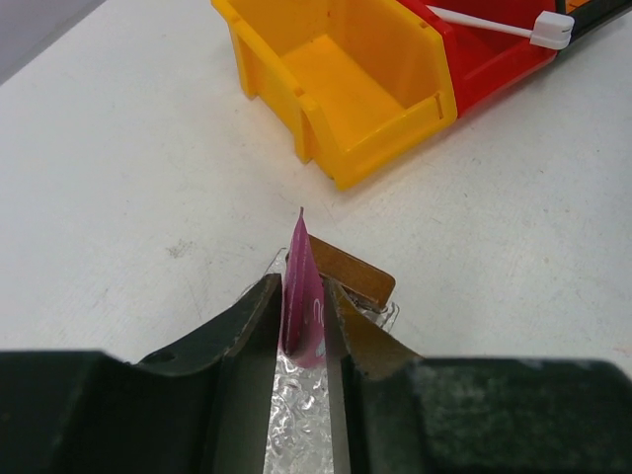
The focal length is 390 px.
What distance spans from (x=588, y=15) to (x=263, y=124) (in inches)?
12.04

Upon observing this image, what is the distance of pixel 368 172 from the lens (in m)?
0.30

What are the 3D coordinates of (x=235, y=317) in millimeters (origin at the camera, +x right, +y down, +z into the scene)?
(-20, 19, 100)

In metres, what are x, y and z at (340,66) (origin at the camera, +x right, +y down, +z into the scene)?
(0.025, -0.169, 0.374)

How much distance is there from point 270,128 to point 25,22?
0.981 feet

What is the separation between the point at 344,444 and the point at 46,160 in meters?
0.37

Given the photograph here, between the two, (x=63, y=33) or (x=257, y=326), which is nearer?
(x=257, y=326)

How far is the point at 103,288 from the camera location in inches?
11.39

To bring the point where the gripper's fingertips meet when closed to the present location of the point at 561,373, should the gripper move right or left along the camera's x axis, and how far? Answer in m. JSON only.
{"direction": "right", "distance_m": 0.026}

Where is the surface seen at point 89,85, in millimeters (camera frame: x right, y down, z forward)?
(-217, -151, 371)

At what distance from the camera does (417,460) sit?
1.36 inches

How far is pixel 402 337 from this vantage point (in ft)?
0.90

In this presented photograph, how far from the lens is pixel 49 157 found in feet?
1.11

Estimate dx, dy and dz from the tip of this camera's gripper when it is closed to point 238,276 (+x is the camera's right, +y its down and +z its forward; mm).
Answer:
(-52, 9, 143)

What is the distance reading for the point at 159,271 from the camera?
11.61 inches

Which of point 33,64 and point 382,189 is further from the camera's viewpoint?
point 33,64

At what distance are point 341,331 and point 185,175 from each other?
276 mm

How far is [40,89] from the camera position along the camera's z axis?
370 mm

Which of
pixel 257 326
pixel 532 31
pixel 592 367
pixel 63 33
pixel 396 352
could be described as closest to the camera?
pixel 592 367

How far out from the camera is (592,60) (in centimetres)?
37.9

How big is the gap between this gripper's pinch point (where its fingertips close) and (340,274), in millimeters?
59

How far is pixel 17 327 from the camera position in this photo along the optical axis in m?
0.28

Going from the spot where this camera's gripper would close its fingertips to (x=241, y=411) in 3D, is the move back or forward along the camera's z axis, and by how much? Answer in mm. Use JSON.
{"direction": "back", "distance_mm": 62}

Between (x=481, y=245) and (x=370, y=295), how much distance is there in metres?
0.14

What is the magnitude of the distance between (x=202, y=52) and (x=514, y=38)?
292 millimetres

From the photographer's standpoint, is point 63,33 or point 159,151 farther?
point 63,33

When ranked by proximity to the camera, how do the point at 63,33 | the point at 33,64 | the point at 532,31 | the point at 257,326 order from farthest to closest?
the point at 63,33
the point at 33,64
the point at 532,31
the point at 257,326
